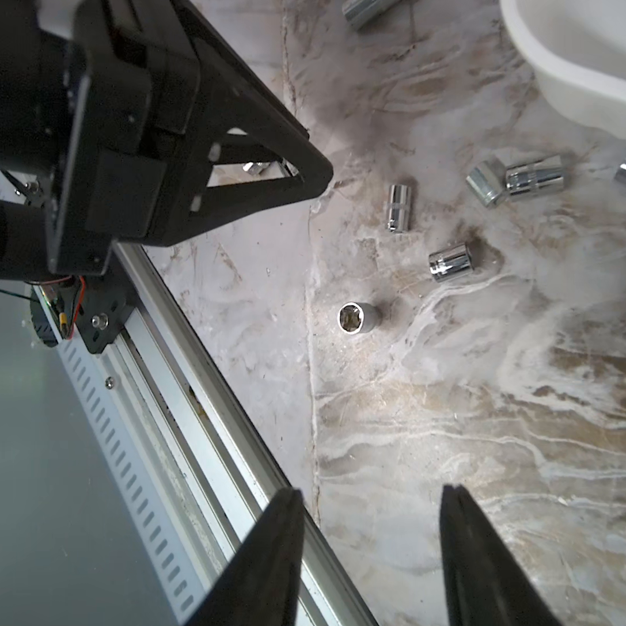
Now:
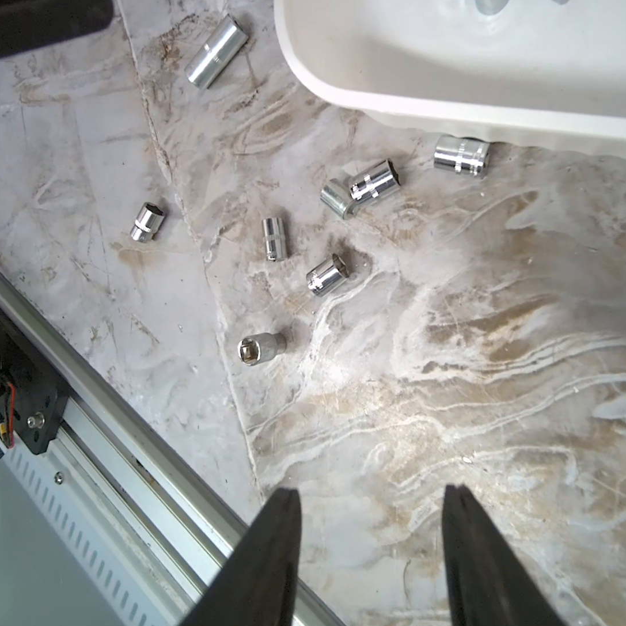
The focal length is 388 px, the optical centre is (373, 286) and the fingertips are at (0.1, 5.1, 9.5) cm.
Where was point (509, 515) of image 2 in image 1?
[599, 573]
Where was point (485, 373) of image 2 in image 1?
[609, 416]
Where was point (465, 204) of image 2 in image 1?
out of view
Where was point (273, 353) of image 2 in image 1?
[371, 326]
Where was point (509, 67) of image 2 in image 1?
out of view
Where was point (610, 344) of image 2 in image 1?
out of view
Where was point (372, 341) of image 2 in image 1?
[482, 345]
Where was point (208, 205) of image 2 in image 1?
[329, 154]
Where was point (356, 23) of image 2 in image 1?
out of view
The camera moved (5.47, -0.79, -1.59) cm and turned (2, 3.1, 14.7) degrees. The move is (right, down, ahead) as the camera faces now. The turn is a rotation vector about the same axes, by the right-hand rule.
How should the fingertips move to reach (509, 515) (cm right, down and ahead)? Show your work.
Match in image 1: (599, 573)
Lens distortion: small
With the camera's turn undone = (599, 573) rotated by (-2, -3.1, -14.7) degrees = (642, 520)
Shift in x = 642 − 509 = 133 px
Pixels from centre = 642 − 373 = 269 px
Depth = (focal length × move right − pixels from centre × move ahead) ÷ shift = (388 × 5.47 − 269 × (-1.59)) ÷ 133 = (2122.36 − (-427.71)) ÷ 133 = 2550.07 ÷ 133 = 19.2 cm
Right of the camera ≈ 6.8 cm
Down from the camera ≈ 10.6 cm
Offset = (right, down, depth) − fingertips = (6.8, 10.6, 19.2) − (0.1, 5.1, 9.5) = (6.7, 5.5, 9.7) cm
Between the fingers? no
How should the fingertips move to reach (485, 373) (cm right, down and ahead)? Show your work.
Match in image 1: (609, 416)
Lens distortion: small
With the camera's turn undone = (609, 416) rotated by (-2, -3.1, -14.7) degrees = (609, 366)
Shift in x = 609 − 485 = 124 px
Pixels from centre = 609 − 373 = 236 px
Depth = (focal length × move right − pixels from centre × move ahead) ÷ shift = (388 × 5.47 − 236 × (-1.59)) ÷ 124 = (2122.36 − (-375.24)) ÷ 124 = 2497.6 ÷ 124 = 20.1 cm
Right of the camera ≈ 5.8 cm
Down from the camera ≈ 4.2 cm
Offset = (right, down, depth) − fingertips = (5.8, 4.2, 20.1) − (0.1, 5.1, 9.5) = (5.7, -0.9, 10.6) cm
Between the fingers? no
